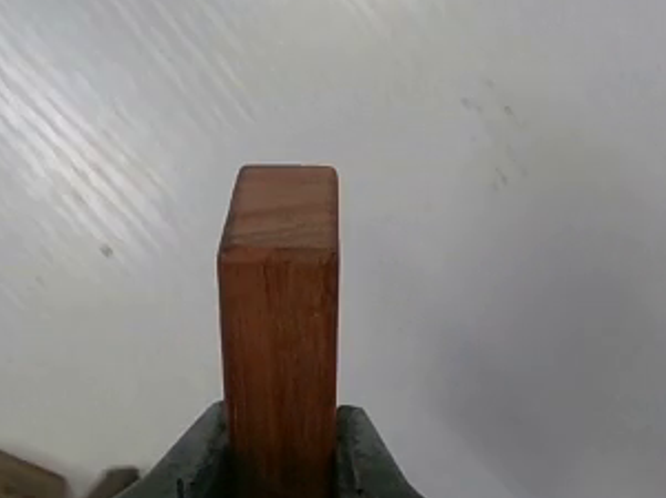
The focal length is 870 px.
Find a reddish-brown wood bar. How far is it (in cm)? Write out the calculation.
Pixel: (279, 341)
Edges: (231, 442), (335, 442)
Size in pixels = 335 − 231 = 104 px
Actual size ≈ 1.5 cm
Depth = focal length × actual size / size in pixels = 870 × 1.5 / 104 = 12.5 cm
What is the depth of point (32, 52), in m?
0.240
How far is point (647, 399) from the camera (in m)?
0.246
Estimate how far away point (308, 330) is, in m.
0.117
